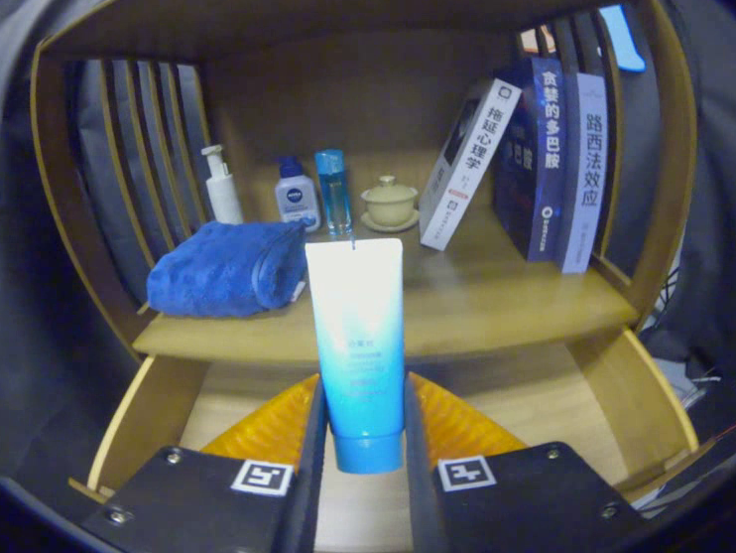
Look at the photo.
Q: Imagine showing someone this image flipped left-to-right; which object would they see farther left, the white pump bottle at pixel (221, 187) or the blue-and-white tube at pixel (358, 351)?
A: the blue-and-white tube
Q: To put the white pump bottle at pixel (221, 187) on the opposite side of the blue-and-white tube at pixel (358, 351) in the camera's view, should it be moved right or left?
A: right
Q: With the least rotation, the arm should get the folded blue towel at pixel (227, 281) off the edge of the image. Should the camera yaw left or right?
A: right
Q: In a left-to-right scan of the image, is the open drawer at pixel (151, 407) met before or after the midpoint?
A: before
